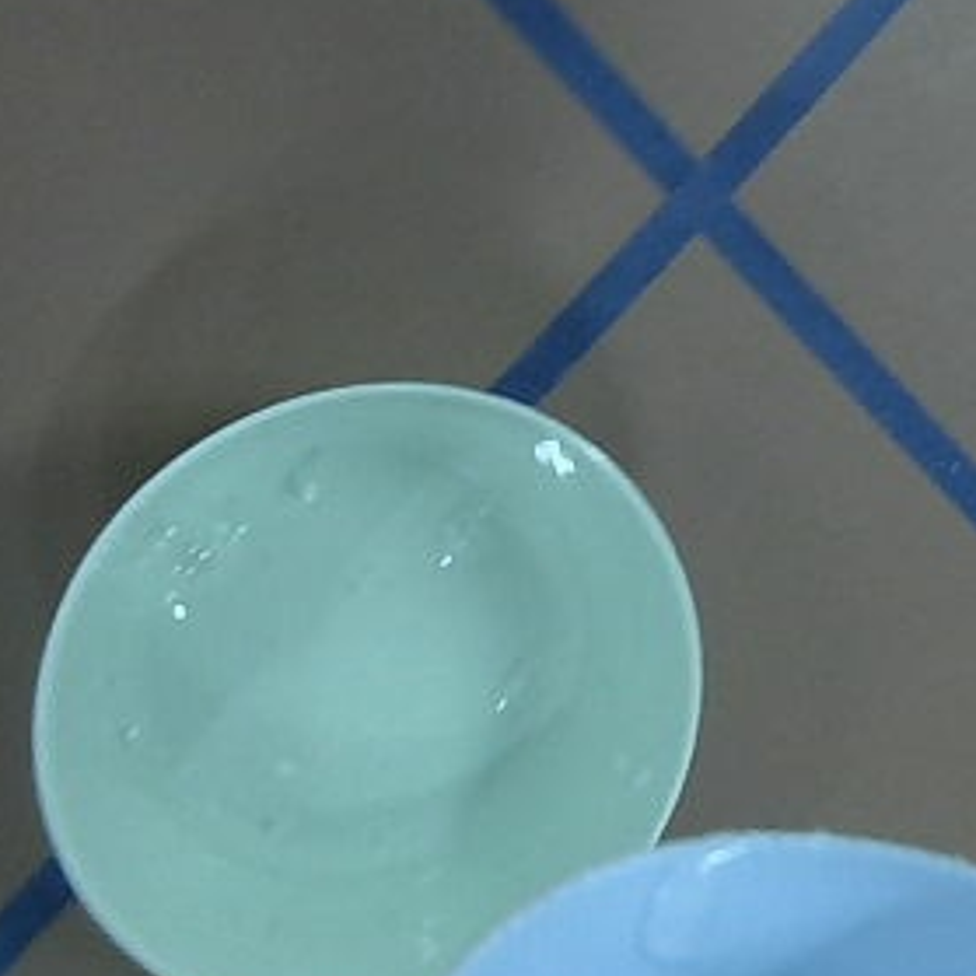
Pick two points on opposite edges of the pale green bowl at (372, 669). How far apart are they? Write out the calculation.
Physical span ~ 12.1 cm
Edge pixels: (79, 892), (638, 489)
Apparent span = sqrt((638 - 79)**2 + (892 - 489)**2) = 689 px
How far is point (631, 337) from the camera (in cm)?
34.2
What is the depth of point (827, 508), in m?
0.36
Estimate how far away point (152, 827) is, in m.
0.31
